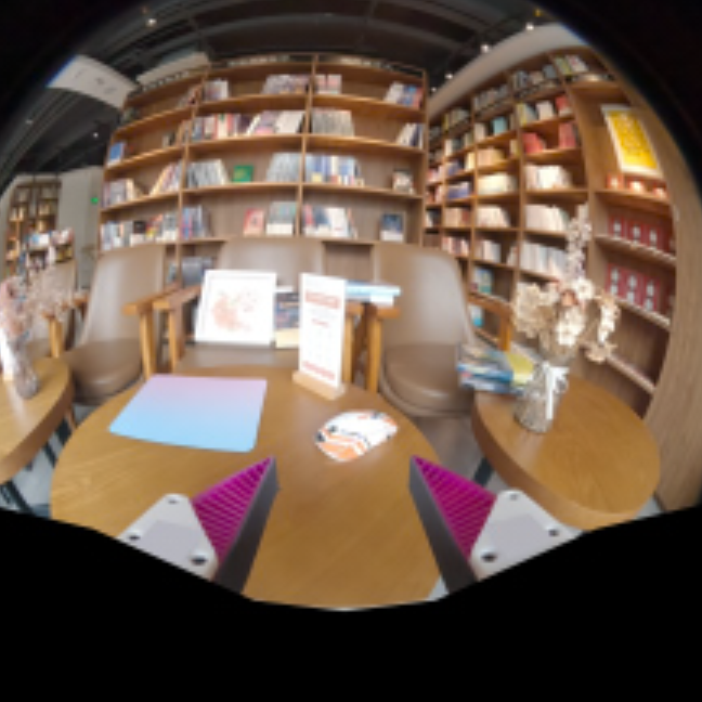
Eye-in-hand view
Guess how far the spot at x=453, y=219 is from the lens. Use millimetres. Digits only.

3130

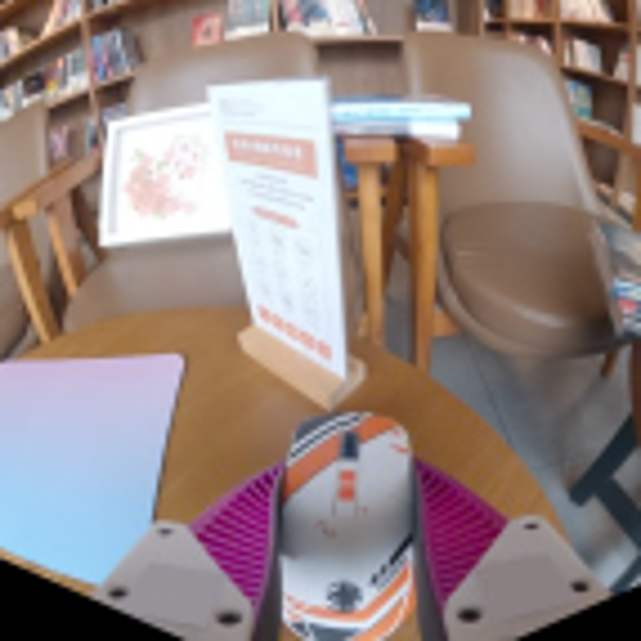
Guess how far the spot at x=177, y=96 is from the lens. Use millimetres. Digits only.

720

